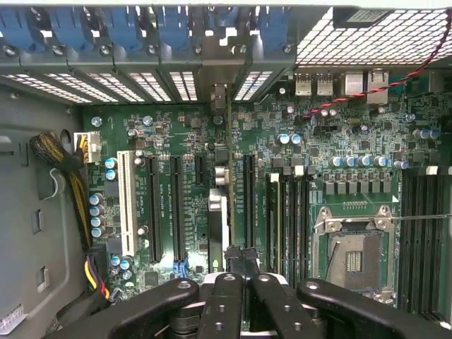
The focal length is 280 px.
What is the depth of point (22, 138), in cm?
16.2
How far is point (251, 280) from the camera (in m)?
0.114
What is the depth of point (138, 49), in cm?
12.0
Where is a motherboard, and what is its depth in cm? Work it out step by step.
Location: (304, 190)
Edge pixels: (89, 192), (403, 198)
Apparent size = √((403 - 89)² + (198 - 192)²) = 314 px
True size ≈ 27.6 cm
Distance = focal length × true size / apparent size = 280 × 27.6 / 314 = 24.6 cm
